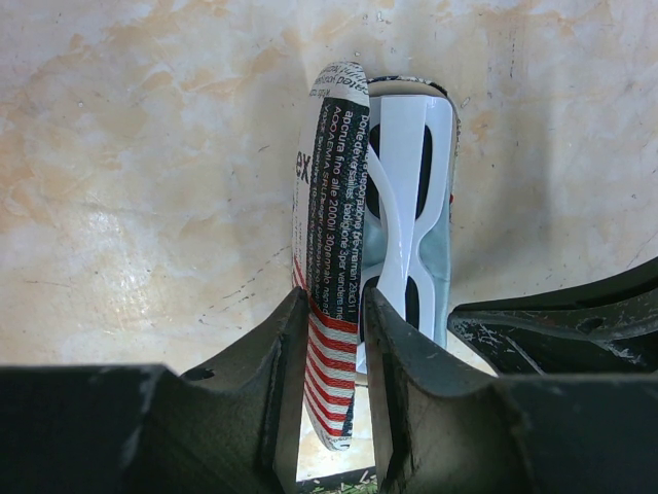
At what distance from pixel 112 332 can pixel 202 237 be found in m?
0.074

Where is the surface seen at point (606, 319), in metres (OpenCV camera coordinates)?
(0.099, 0.026, 0.145)

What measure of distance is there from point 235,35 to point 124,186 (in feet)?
0.292

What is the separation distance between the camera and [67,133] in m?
0.184

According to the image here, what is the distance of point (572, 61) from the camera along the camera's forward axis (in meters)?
0.202

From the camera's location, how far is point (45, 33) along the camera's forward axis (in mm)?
172

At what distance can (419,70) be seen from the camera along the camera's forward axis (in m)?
0.195

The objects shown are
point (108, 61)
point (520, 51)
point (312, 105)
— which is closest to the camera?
point (312, 105)

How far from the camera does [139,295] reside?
0.212 metres

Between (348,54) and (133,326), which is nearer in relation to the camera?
(348,54)

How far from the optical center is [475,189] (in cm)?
21.6

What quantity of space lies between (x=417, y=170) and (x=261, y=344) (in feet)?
0.371

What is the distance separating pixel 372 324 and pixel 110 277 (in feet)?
0.513

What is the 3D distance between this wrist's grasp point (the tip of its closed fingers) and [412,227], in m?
0.054

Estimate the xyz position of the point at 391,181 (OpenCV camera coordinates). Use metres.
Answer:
(0.025, -0.029, 0.174)

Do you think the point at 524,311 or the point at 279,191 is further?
the point at 279,191

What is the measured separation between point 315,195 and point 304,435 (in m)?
0.181

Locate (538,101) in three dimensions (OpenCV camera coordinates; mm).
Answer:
(106, -76, 206)

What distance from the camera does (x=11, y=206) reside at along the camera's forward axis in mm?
191

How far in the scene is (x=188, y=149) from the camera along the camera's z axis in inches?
7.60

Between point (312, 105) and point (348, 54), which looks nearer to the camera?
point (312, 105)

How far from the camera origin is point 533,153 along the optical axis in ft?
0.702

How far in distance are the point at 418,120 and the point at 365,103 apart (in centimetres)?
5.7

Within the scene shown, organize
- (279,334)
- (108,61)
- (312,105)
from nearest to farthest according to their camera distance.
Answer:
1. (279,334)
2. (312,105)
3. (108,61)

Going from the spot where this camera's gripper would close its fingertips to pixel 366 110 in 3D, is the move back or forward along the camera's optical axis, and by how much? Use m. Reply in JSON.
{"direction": "back", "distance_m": 0.027}

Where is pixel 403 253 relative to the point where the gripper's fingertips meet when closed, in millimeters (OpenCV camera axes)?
(30, -16, 33)

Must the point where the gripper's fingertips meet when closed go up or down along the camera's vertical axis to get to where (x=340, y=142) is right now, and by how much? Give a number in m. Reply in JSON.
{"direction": "up", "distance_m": 0.052}
